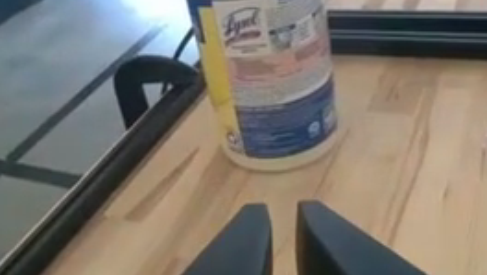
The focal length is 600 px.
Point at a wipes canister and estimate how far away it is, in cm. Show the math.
Position in the image: (257, 32)
Opposite edges: (199, 40), (326, 19)
Apparent span = √((326 - 199)² + (40 - 19)²) = 129 px
Actual span ≈ 9.8 cm
Distance from the camera = focal length × actual span / apparent span = 600 × 9.8 / 129 = 45.6 cm
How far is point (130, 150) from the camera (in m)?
0.56
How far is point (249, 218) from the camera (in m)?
0.10
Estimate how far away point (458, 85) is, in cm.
56.6
